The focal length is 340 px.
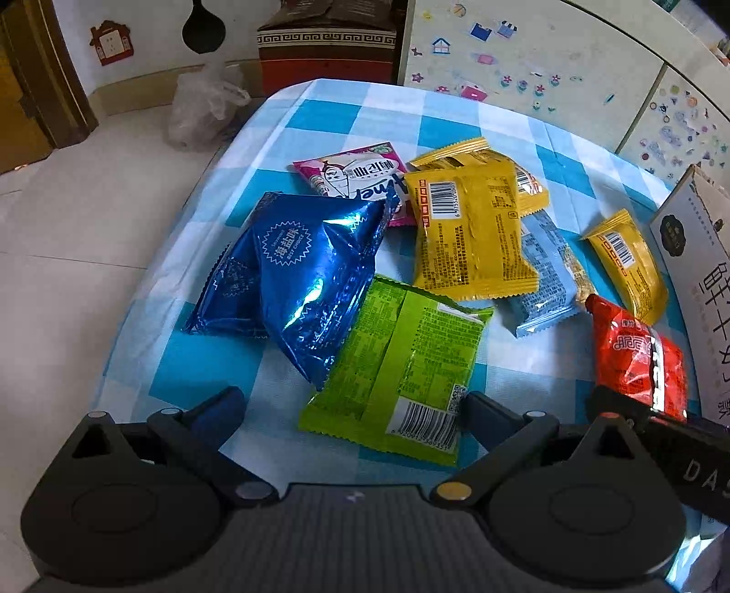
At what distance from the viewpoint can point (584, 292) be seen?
0.559 feet

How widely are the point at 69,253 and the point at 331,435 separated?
28.73 inches

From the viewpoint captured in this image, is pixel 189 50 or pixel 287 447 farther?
pixel 189 50

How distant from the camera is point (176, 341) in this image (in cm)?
16.2

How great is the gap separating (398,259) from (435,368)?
0.069 m

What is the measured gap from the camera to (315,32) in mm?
367

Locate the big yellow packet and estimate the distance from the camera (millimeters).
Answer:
(466, 237), 165 millimeters

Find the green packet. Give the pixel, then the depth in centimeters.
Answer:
(402, 361), 14.7 centimeters

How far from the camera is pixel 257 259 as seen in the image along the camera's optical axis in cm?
13.2

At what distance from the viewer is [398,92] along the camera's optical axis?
0.281m

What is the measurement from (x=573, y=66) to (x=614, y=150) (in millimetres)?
124

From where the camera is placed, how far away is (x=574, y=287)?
0.552ft

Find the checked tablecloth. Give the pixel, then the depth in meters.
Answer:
(320, 110), 0.262 meters

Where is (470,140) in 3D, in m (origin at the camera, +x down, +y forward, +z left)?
(-0.131, 0.224, -0.088)

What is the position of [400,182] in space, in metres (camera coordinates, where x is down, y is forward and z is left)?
(-0.080, 0.196, -0.028)

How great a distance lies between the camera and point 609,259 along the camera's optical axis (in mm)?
183

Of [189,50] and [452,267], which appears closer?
[452,267]

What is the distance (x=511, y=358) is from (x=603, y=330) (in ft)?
0.185

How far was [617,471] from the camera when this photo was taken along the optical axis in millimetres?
53

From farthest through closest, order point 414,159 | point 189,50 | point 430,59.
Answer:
point 189,50
point 430,59
point 414,159
